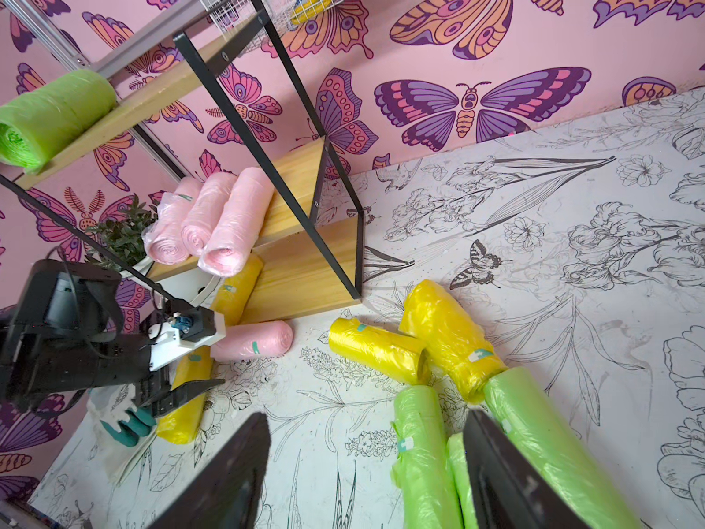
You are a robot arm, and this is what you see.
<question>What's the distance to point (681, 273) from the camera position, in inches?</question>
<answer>12.3in</answer>
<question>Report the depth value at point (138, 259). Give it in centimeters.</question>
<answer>59.4cm</answer>
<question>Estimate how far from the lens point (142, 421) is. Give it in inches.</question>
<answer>19.9in</answer>
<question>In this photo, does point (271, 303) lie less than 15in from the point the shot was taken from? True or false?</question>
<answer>false</answer>
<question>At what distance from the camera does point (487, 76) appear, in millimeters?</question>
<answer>536mm</answer>
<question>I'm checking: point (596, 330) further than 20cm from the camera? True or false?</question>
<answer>true</answer>
